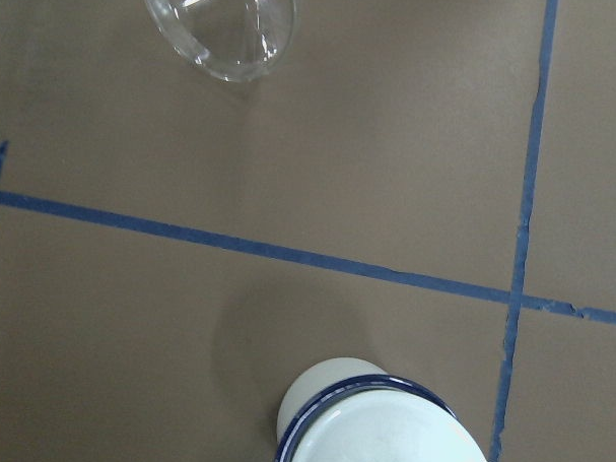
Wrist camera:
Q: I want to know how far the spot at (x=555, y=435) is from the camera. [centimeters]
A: approximately 36 cm
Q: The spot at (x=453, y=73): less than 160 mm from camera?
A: nope
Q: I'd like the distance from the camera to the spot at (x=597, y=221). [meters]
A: approximately 0.38 m
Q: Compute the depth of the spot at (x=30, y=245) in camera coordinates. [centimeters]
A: approximately 34 cm
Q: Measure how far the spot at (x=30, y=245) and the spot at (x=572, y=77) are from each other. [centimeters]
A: approximately 44 cm
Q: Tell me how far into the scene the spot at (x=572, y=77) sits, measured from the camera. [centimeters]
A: approximately 39 cm
